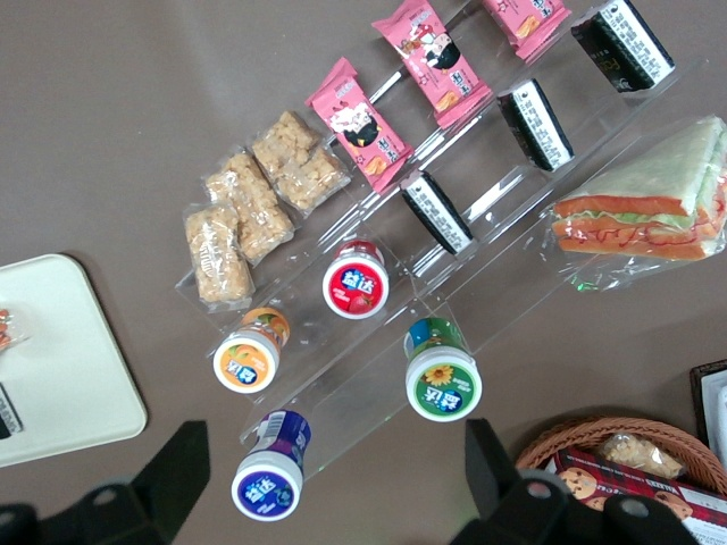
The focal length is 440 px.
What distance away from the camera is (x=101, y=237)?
0.534m

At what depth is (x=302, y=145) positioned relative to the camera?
1.539 ft

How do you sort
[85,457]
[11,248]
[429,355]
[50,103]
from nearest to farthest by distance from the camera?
[429,355], [50,103], [11,248], [85,457]

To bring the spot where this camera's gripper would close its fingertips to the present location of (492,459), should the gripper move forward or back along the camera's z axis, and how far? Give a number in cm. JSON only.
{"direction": "back", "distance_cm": 4.4}

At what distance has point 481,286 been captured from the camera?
0.540 m

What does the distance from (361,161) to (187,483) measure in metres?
0.364

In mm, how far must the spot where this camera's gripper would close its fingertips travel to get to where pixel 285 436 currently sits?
255

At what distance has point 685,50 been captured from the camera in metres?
0.459

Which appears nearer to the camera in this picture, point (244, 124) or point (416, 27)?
point (416, 27)

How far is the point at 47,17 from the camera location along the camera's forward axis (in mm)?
470

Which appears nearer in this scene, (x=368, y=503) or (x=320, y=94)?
(x=320, y=94)

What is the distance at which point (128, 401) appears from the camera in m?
0.589

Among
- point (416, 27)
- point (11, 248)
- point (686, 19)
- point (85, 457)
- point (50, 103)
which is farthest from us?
point (85, 457)

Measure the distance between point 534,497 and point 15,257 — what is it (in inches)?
25.99

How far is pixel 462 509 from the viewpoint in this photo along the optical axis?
0.626m

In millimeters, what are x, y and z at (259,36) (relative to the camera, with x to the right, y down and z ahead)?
(-118, -255, 469)

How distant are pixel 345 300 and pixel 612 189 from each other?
0.711 ft

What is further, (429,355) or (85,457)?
(85,457)

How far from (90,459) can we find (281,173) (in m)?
0.502

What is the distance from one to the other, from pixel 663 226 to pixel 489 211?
237mm

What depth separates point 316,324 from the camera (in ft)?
1.823

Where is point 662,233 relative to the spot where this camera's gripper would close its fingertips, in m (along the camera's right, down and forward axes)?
(0.200, -0.079, 0.126)

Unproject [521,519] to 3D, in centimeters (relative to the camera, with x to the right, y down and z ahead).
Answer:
(3.0, 4.9, 8.6)

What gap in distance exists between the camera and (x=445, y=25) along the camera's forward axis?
1.501 feet

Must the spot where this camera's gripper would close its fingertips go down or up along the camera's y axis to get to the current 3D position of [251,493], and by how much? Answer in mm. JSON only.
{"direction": "down", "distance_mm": 122}

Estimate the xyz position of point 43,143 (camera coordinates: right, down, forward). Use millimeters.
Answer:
(-379, -151, 506)

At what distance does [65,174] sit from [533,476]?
1.958 ft
